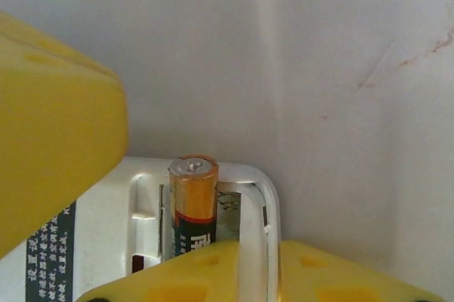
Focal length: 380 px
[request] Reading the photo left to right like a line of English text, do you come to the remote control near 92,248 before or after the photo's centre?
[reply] before
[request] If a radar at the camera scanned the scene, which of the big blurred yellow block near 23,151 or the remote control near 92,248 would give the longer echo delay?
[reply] the remote control
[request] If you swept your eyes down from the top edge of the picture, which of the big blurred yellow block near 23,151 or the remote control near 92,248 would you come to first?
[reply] the big blurred yellow block
